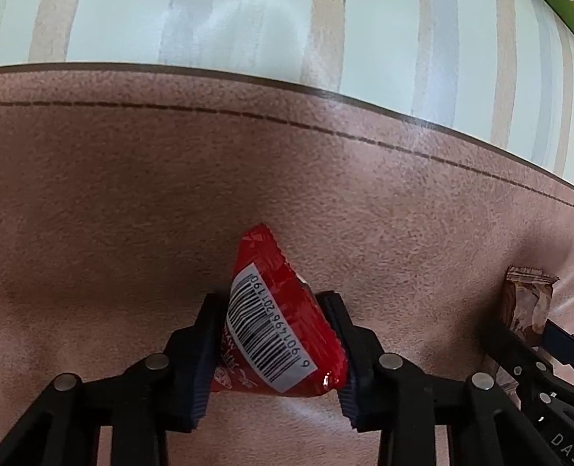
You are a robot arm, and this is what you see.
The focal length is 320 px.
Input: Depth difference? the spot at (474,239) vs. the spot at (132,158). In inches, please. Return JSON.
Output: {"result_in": 1.6}
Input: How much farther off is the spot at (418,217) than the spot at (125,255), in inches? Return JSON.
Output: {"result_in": 0.8}
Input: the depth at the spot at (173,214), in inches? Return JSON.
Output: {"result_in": 4.0}
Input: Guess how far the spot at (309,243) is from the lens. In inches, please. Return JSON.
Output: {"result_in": 4.5}
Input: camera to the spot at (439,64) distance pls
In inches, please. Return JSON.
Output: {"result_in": 4.0}
